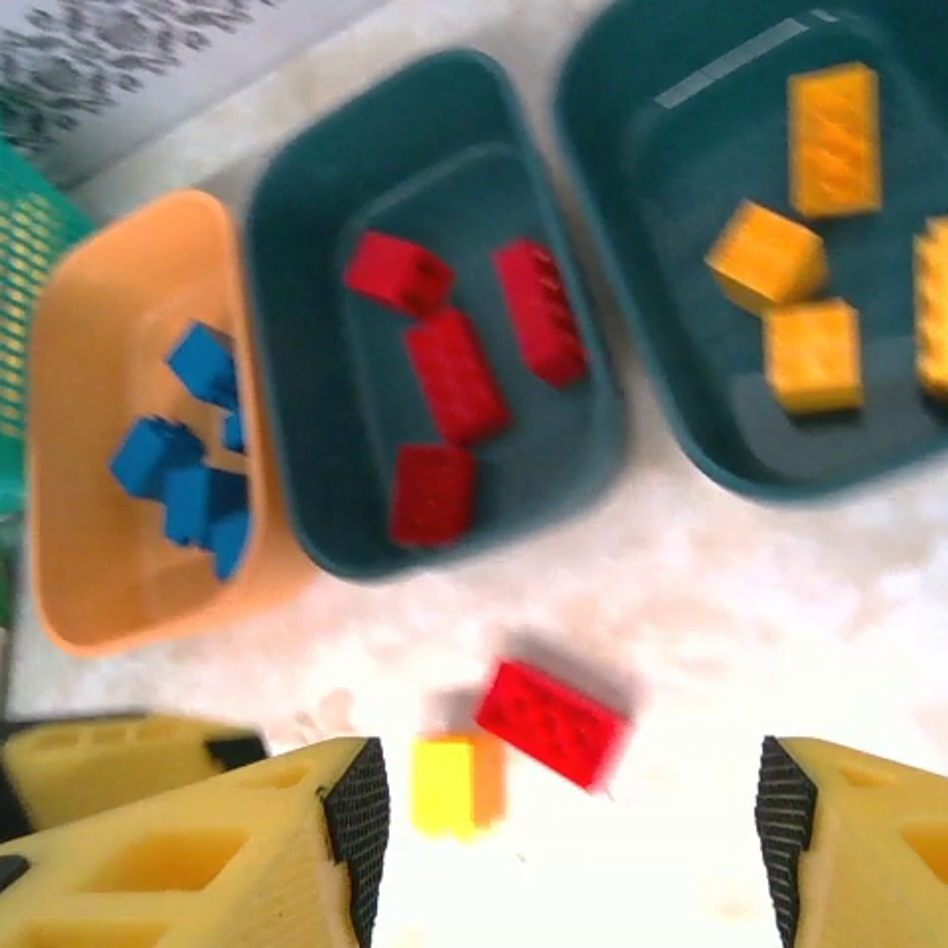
Moving the center of a region of interest from the yellow-orange lego at 834,123 over to the red lego brick at 557,725, is the horizontal move to the left or right? Answer: left
To push the yellow-orange lego at 834,123 toward the red lego brick at 557,725, should I put my hand on the right or left side of the yellow-orange lego at 834,123, as seen from the camera? Answer: right
